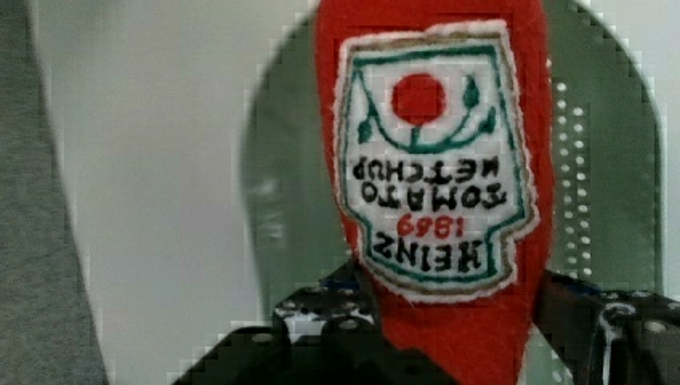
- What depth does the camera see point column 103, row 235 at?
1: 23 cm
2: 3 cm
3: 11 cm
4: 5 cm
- 1
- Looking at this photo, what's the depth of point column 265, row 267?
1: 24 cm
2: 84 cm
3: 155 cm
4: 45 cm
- 1
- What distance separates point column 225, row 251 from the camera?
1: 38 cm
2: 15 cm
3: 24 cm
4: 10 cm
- 3
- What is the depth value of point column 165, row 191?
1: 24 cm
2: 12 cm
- 1
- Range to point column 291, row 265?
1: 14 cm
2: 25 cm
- 2
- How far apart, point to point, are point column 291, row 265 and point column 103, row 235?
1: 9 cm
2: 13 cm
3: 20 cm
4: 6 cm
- 1
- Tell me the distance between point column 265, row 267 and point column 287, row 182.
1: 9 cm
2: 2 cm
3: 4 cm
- 3
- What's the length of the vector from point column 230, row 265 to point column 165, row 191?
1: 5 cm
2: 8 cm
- 1
